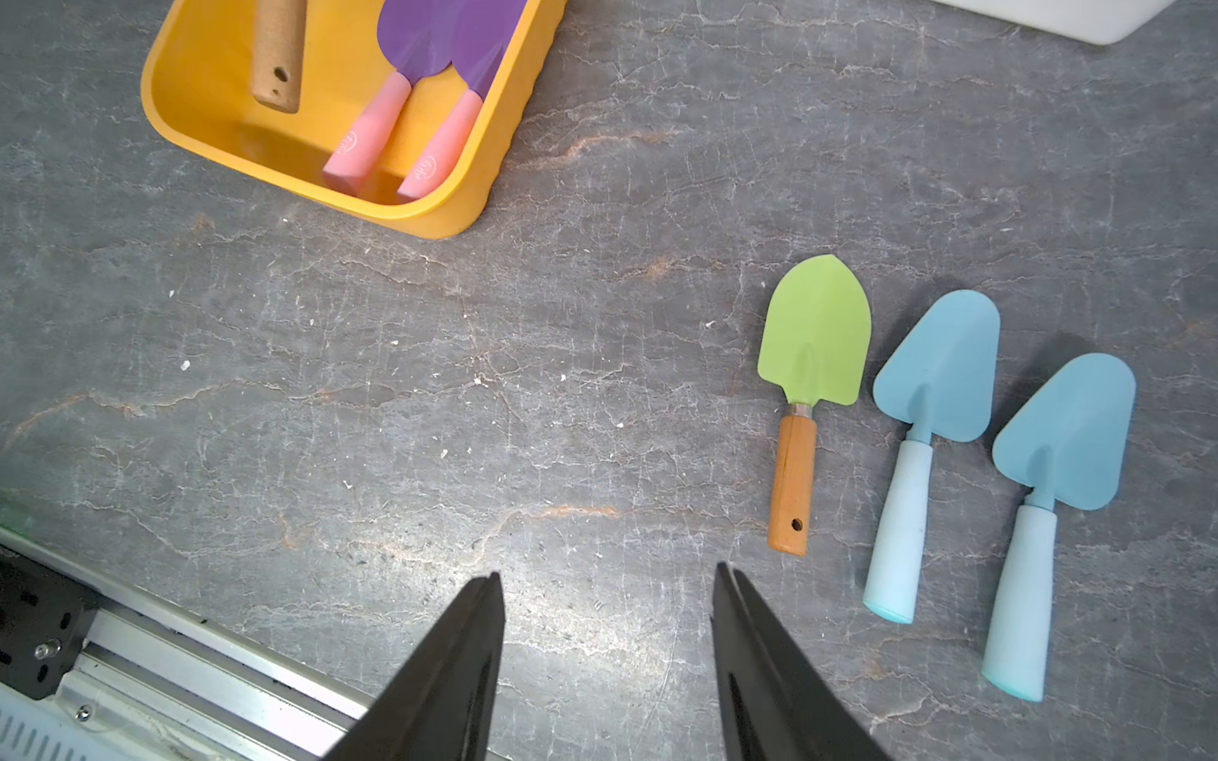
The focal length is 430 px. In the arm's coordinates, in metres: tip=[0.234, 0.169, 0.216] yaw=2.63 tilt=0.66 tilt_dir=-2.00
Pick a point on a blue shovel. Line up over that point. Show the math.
Blue shovel: at (932, 389)
Spot straight below the gripper: (621, 507)
Offset right in the picture ≈ 0.209 m
Offset up in the picture ≈ 0.075 m
Picture right, in the arm's axes = (cos(yaw), sin(yaw)) = (cos(2.63), sin(2.63)) = (-0.872, 0.490)
Picture up, in the arm's axes = (-sin(yaw), cos(yaw)) = (-0.490, -0.872)
Move = offset right * picture right + offset up * picture up = 0.209 * (-0.872, 0.490) + 0.075 * (-0.490, -0.872) = (-0.219, 0.037) m
Target = tip + move = (0.234, 0.169) + (-0.219, 0.037) = (0.015, 0.206) m
Distance to move = sqrt((-0.219)^2 + 0.037^2) = 0.222 m
Lined up already (within 0.02 m)? 0.222 >= 0.02, so no
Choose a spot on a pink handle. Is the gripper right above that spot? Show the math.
Pink handle: at (349, 167)
Spot straight below the gripper: (621, 507)
Offset right in the picture ≈ -0.194 m
Offset up in the picture ≈ 0.223 m
Picture right, in the arm's axes = (cos(yaw), sin(yaw)) = (cos(2.63), sin(2.63)) = (-0.872, 0.490)
Picture up, in the arm's axes = (-sin(yaw), cos(yaw)) = (-0.490, -0.872)
Move = offset right * picture right + offset up * picture up = -0.194 * (-0.872, 0.490) + 0.223 * (-0.490, -0.872) = (0.060, -0.290) m
Target = tip + move = (0.234, 0.169) + (0.060, -0.290) = (0.294, -0.121) m
Distance to move = sqrt(0.060^2 + (-0.290)^2) = 0.296 m
Lined up (within 0.02 m)? 0.296 >= 0.02, so no
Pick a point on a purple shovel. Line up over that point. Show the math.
Purple shovel: at (476, 49)
Spot straight below the gripper: (621, 507)
Offset right in the picture ≈ -0.116 m
Offset up in the picture ≈ 0.336 m
Picture right, in the arm's axes = (cos(yaw), sin(yaw)) = (cos(2.63), sin(2.63)) = (-0.872, 0.490)
Picture up, in the arm's axes = (-sin(yaw), cos(yaw)) = (-0.490, -0.872)
Move = offset right * picture right + offset up * picture up = -0.116 * (-0.872, 0.490) + 0.336 * (-0.490, -0.872) = (-0.063, -0.350) m
Target = tip + move = (0.234, 0.169) + (-0.063, -0.350) = (0.171, -0.181) m
Distance to move = sqrt((-0.063)^2 + (-0.350)^2) = 0.356 m
Lined up already (within 0.02 m)? 0.356 >= 0.02, so no
